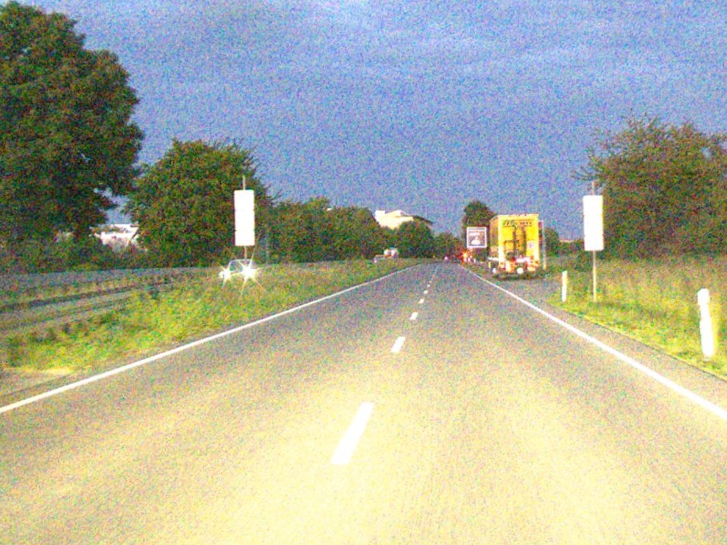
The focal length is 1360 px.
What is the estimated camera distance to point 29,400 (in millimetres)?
15001

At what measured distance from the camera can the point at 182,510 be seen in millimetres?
8605

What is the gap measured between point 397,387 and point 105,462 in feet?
20.1

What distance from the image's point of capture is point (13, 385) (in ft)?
55.8

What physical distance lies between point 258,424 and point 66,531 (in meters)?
4.93

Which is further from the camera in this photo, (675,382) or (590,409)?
(675,382)

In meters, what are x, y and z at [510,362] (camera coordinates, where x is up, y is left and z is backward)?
(-1.25, -2.12, -19.65)

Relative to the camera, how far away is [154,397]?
50.5ft

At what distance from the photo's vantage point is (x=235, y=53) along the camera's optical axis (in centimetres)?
4391

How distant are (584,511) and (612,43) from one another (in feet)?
120

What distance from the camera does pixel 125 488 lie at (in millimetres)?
9337

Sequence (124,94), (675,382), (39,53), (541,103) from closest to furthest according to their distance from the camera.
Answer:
(675,382) < (541,103) < (39,53) < (124,94)

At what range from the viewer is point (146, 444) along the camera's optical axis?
454 inches

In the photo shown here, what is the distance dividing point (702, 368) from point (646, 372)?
1.17m

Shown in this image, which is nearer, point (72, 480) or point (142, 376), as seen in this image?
point (72, 480)

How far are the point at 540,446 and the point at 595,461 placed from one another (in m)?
0.91

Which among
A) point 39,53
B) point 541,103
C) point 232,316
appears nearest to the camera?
point 232,316

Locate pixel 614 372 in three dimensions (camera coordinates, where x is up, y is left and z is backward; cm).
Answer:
(-128, -334, -1793)

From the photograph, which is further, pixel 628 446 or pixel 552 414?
pixel 552 414

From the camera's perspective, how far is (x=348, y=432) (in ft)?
40.1

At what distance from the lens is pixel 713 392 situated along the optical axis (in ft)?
50.1

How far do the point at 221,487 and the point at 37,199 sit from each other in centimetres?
6136

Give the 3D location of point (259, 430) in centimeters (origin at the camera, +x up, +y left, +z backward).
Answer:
(-135, 92, -1244)
